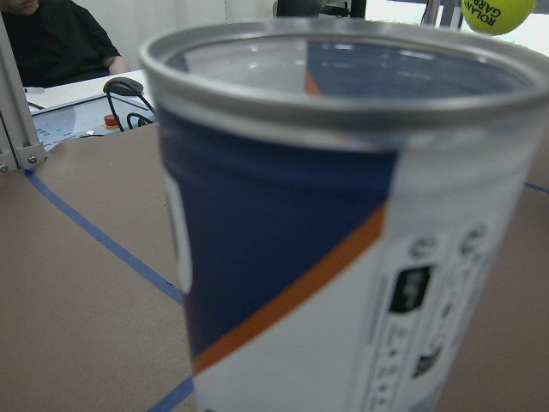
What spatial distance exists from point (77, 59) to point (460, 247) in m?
1.627

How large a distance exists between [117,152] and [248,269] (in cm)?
51.3

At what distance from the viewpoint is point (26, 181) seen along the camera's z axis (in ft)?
1.484

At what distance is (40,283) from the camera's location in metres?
0.320

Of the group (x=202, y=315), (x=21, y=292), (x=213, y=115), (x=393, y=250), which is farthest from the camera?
(x=21, y=292)

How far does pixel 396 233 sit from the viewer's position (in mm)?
84

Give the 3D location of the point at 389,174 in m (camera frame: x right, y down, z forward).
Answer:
(0.030, -0.008, 0.102)

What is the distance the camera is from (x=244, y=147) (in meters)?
0.097

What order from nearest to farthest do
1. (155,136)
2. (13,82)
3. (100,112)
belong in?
(13,82) < (155,136) < (100,112)

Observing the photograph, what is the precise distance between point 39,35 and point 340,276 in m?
1.655

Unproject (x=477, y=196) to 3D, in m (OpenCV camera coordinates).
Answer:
(0.077, -0.004, 0.151)

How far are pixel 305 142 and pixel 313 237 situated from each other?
0.044 meters

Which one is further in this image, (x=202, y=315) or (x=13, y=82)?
(x=13, y=82)

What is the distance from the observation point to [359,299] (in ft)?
0.204

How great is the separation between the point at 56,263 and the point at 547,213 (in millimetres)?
490

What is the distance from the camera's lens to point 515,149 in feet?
0.680

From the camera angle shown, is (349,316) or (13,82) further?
(13,82)

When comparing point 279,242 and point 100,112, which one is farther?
point 100,112

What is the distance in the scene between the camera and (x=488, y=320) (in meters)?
0.297

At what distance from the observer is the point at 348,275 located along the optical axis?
60mm

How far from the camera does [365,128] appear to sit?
107mm

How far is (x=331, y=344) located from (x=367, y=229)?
0.070ft

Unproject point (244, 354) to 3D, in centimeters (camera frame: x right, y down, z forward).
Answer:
(-0.6, 3.0, 8.0)
